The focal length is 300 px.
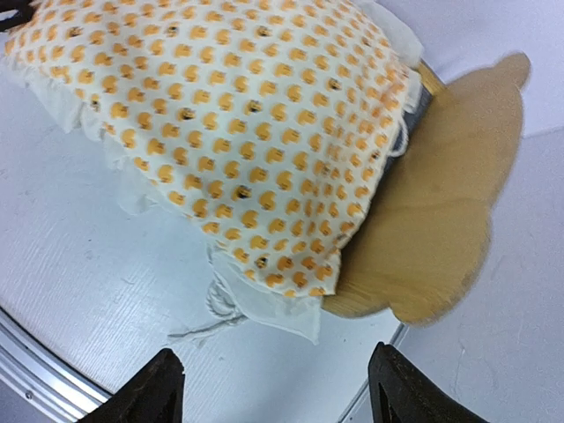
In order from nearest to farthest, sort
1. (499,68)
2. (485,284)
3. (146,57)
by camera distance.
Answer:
(146,57) → (499,68) → (485,284)

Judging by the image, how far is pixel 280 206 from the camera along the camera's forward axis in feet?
0.85

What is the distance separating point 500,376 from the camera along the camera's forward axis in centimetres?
27.2

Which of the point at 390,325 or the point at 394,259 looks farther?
the point at 390,325

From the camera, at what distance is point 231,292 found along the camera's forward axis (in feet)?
1.16

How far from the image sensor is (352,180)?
0.30 m

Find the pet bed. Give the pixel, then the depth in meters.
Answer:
[431, 204], 0.242 meters

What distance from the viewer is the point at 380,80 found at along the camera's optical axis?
0.971 feet

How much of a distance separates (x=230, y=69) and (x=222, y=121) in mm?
47

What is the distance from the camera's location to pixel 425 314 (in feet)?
0.55

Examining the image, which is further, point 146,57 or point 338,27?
point 338,27

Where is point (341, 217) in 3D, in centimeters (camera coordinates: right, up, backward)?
(6.4, -0.5, -29.3)

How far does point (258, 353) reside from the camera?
1.227 ft

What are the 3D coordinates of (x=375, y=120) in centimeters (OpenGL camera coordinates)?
(10.7, 9.8, -30.2)

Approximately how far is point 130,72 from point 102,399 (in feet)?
1.25

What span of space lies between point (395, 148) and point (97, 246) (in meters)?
0.39

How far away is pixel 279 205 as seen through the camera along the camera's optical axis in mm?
259

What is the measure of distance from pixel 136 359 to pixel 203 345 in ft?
0.30
